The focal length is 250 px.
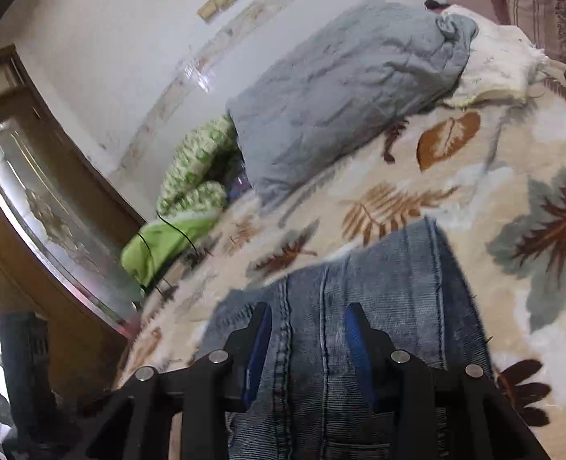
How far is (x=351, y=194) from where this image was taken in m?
0.389

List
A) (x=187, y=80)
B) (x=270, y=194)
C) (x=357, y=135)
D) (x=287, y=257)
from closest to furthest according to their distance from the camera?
(x=287, y=257) → (x=357, y=135) → (x=270, y=194) → (x=187, y=80)

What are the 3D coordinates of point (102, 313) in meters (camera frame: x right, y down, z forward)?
(-0.823, 0.357, 0.875)

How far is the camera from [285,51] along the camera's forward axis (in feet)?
2.529

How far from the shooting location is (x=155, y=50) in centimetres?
80.7

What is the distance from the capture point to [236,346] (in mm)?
84

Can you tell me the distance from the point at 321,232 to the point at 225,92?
0.830 meters

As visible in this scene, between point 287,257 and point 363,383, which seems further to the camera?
point 287,257

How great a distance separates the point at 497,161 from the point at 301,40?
0.851 m

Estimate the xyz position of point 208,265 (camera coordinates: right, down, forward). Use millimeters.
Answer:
(-188, 88, 612)

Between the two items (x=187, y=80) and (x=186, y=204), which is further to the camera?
(x=187, y=80)

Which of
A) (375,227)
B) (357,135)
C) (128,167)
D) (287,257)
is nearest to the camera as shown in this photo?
(375,227)

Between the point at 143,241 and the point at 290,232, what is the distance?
532 millimetres

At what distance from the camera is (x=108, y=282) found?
970mm

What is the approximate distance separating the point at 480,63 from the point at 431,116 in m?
0.156

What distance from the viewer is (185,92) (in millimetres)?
917

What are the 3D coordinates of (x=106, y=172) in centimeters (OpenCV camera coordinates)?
(-100.6, -33.6, 114.5)

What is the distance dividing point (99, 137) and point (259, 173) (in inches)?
47.44

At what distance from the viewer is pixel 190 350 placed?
1.174 ft

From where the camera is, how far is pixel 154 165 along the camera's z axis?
3.800 ft

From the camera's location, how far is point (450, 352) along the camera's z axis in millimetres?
86

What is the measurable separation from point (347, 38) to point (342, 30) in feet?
0.152

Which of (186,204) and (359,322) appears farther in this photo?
(186,204)
